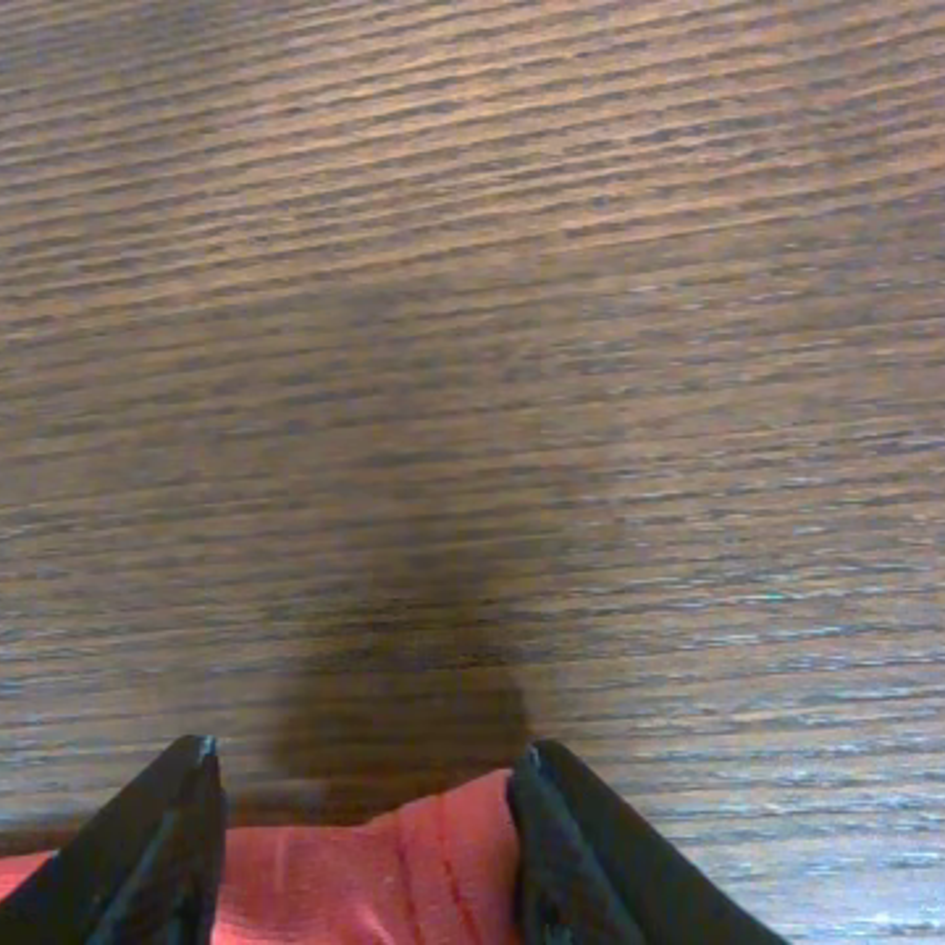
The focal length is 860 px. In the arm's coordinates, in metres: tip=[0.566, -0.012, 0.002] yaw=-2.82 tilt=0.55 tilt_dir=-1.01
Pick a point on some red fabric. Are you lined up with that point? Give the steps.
Red fabric: pixel (400, 880)
Where the gripper would land: (374, 764)
Gap right in the picture ≈ 0.003 m
Gap up in the picture ≈ -0.012 m
Picture right, in the arm's axes = (cos(yaw), sin(yaw)) = (cos(-2.82), sin(-2.82)) = (-0.949, -0.316)
Picture up, in the arm's axes = (-sin(yaw), cos(yaw)) = (0.316, -0.949)
Move = gap right × picture right + gap up × picture up = 0.003 × (-0.949, -0.316) + (-0.012) × (0.316, -0.949) = (-0.007, 0.010) m
Target = tip + move = (0.566, -0.012) + (-0.007, 0.010) = (0.559, -0.002) m
Length of the move = √((-0.007)² + 0.010²) = 0.012 m
Lined up (within 0.02 m)? 0.012 < 0.02, so yes
